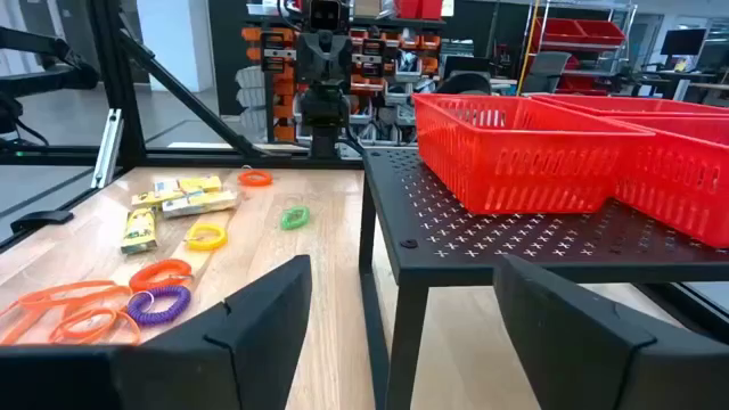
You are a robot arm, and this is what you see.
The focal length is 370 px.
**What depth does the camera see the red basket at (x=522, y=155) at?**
approx. 20.7 centimetres

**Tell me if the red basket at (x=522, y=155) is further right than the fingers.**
yes

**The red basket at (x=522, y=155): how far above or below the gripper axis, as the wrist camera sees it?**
up 1.0 centimetres

